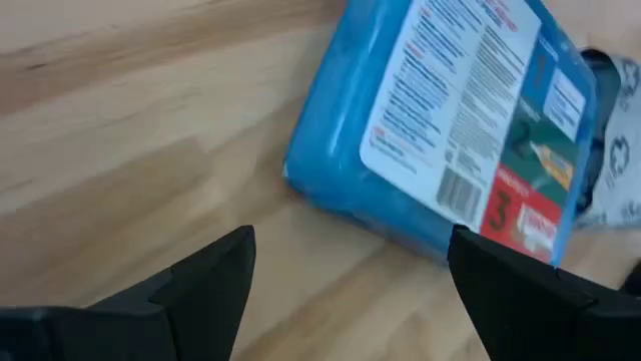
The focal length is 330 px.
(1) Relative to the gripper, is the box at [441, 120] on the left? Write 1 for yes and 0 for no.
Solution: 0
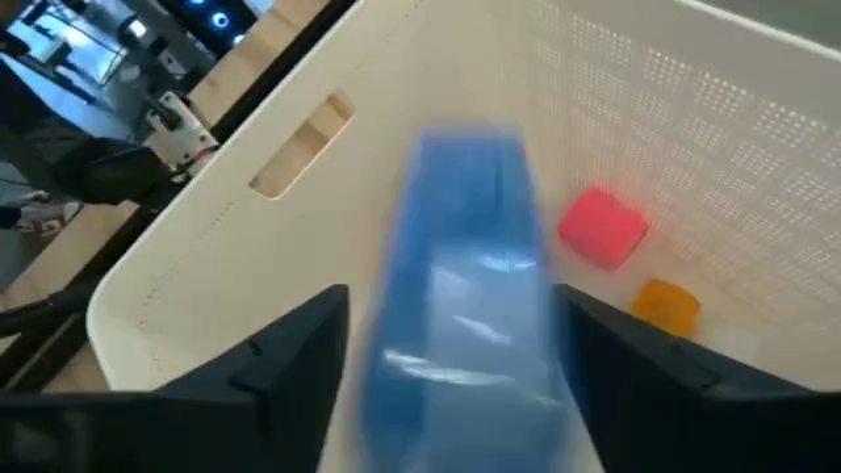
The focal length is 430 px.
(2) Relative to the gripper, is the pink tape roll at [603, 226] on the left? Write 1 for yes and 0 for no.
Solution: 0
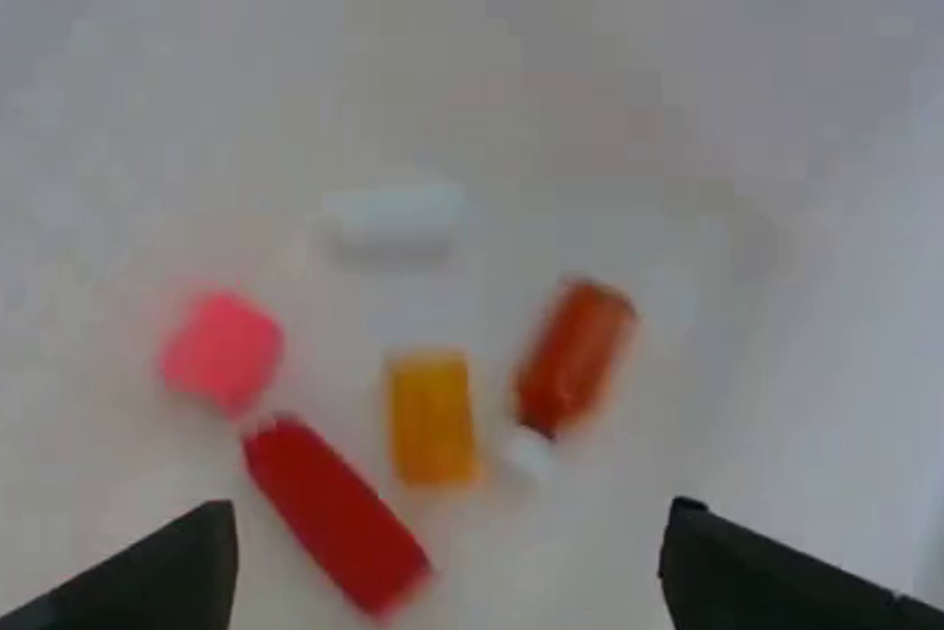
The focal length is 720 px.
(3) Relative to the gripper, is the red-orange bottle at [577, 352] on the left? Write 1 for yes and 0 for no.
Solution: 0
